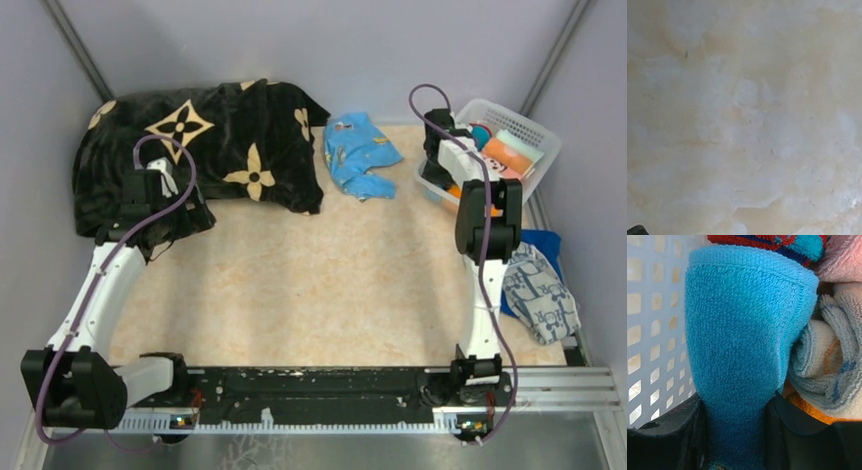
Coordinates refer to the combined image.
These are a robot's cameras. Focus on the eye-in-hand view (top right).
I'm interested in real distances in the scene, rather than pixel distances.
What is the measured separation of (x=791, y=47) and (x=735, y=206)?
100 mm

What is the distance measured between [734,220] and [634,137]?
0.246ft

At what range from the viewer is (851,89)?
0.31 m

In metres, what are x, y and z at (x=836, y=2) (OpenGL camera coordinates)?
(0.056, 0.068, -0.304)

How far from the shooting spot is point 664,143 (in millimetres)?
289

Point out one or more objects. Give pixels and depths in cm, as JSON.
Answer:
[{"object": "bare table", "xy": [760, 107], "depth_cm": 29.7}]

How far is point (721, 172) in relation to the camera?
0.965 ft

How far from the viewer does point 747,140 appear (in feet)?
0.97

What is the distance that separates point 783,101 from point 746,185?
54 mm

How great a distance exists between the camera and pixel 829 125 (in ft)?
1.00

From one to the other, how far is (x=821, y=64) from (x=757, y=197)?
88 mm

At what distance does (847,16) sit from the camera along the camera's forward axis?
30.5 cm

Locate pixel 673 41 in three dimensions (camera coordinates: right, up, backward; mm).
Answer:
(-39, 41, -289)

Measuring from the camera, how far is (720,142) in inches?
11.57

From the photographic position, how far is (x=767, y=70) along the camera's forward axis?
0.978 ft
